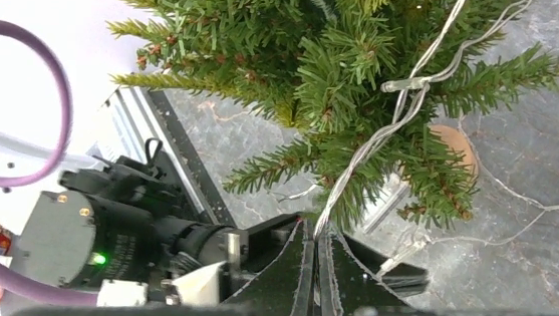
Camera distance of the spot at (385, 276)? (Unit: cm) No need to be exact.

That's 27cm.

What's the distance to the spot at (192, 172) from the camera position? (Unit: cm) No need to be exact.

Roughly 69cm from the viewpoint.

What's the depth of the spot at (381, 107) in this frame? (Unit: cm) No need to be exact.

21cm, roughly.

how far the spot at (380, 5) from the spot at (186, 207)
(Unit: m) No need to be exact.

It comes to 0.54m.

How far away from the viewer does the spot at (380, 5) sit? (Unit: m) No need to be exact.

It's roughly 0.18m from the lens.

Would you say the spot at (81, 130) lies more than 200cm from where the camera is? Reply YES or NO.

NO.

